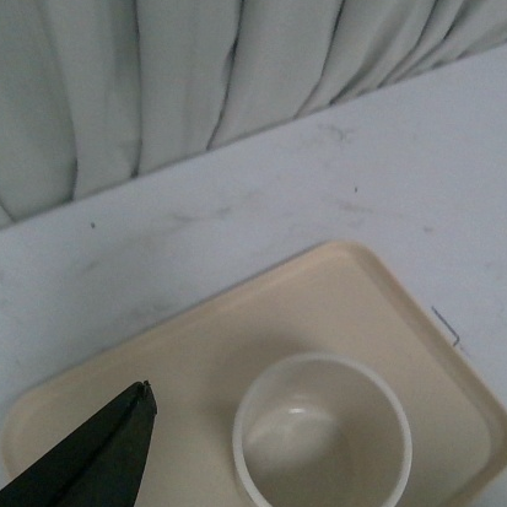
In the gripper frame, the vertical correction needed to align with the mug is nineteen centimetres down.
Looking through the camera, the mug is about thirty-four centimetres away.
